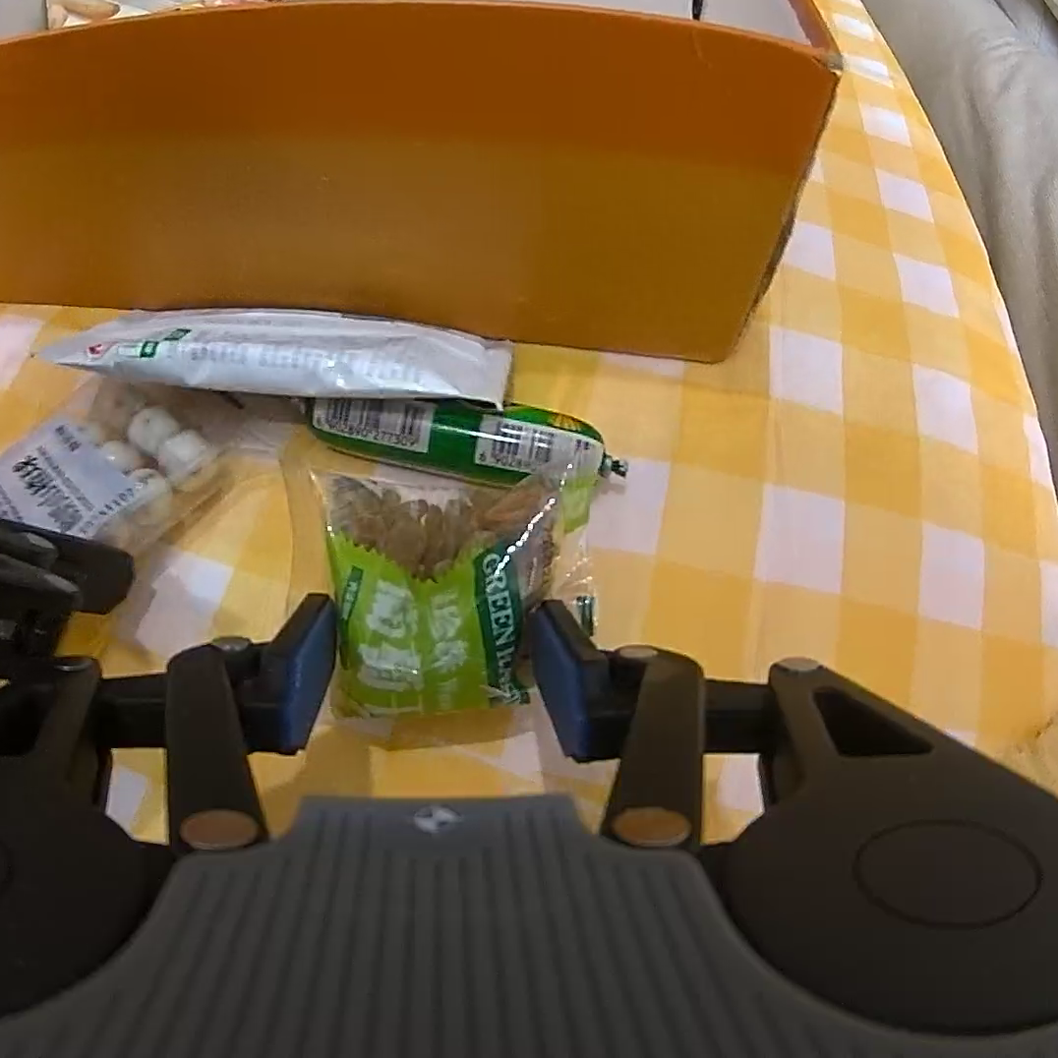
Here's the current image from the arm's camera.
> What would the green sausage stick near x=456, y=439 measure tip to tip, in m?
Around 0.079 meters.
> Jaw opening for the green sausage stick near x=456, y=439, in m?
Around 0.019 meters.
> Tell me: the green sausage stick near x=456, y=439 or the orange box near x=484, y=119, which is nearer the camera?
The orange box.
